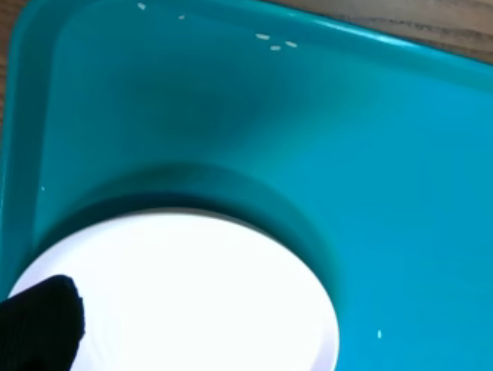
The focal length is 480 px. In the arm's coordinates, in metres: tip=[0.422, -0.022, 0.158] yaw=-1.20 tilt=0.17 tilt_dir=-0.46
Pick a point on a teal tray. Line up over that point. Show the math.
Teal tray: at (462, 185)
Going straight down, the gripper lands at: (271, 93)
Gap right in the picture ~ 0.109 m
Gap up in the picture ~ -0.056 m
Picture right, in the arm's axes = (cos(yaw), sin(yaw)) = (cos(-1.20), sin(-1.20)) = (0.362, -0.932)
Picture up, in the arm's axes = (-sin(yaw), cos(yaw)) = (0.932, 0.362)
Move = gap right * picture right + gap up * picture up = 0.109 * (0.362, -0.932) + (-0.056) * (0.932, 0.362) = (-0.013, -0.122) m
Target = tip + move = (0.422, -0.022) + (-0.013, -0.122) = (0.409, -0.144) m
Length of the move = sqrt((-0.013)**2 + (-0.122)**2) = 0.123 m
Lined up before moving (within 0.02 m)? 0.123 >= 0.02, so no
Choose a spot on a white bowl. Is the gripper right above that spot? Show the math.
White bowl: at (210, 314)
Going straight down, the gripper lands at: (271, 93)
Gap right in the picture ~ -0.040 m
Gap up in the picture ~ -0.135 m
Picture right, in the arm's axes = (cos(yaw), sin(yaw)) = (cos(-1.20), sin(-1.20)) = (0.362, -0.932)
Picture up, in the arm's axes = (-sin(yaw), cos(yaw)) = (0.932, 0.362)
Move = gap right * picture right + gap up * picture up = -0.040 * (0.362, -0.932) + (-0.135) * (0.932, 0.362) = (-0.140, -0.012) m
Target = tip + move = (0.422, -0.022) + (-0.140, -0.012) = (0.282, -0.034) m
Length of the move = sqrt((-0.140)**2 + (-0.012)**2) = 0.141 m
Lined up (within 0.02 m)? 0.141 >= 0.02, so no
